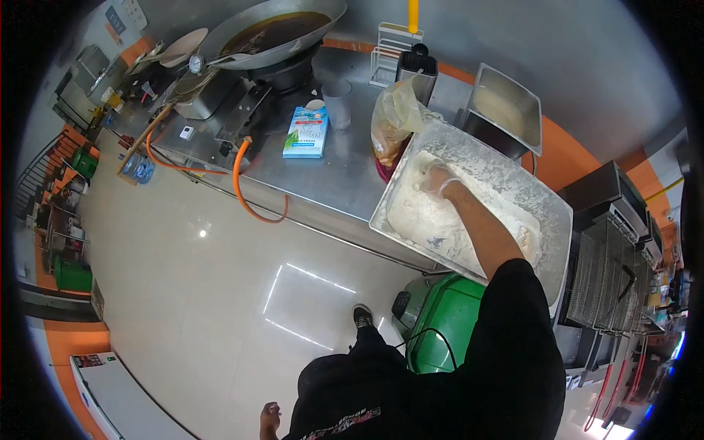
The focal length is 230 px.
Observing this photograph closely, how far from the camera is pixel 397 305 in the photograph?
4.050ft

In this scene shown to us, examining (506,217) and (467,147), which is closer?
(467,147)

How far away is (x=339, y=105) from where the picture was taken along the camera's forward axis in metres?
0.572

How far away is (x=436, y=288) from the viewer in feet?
2.206

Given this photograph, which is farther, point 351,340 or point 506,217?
point 351,340

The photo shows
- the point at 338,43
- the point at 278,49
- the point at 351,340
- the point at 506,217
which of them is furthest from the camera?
the point at 351,340

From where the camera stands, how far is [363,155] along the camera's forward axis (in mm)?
719

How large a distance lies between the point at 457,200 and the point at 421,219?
0.145 meters

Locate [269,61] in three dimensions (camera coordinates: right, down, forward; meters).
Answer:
(-0.247, -0.456, 0.479)

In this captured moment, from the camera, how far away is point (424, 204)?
22.07 inches

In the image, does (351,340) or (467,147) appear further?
(351,340)

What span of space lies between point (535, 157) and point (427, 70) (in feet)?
2.429

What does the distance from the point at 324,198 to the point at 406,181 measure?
22.4 cm

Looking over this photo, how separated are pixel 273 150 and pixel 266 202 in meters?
0.745

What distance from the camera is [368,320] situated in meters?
1.226

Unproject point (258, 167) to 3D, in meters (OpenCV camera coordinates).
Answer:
(-0.309, -0.173, 0.652)

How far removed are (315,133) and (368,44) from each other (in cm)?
64.4

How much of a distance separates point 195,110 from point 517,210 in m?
1.171

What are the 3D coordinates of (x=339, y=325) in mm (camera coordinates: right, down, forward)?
(-103, 617, 1246)

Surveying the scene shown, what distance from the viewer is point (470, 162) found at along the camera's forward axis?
1.770 ft

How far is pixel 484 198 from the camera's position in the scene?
579 mm

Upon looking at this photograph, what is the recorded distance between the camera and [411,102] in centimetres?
38.0

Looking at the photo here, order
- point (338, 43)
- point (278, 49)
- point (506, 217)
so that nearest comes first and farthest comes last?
point (278, 49) → point (506, 217) → point (338, 43)
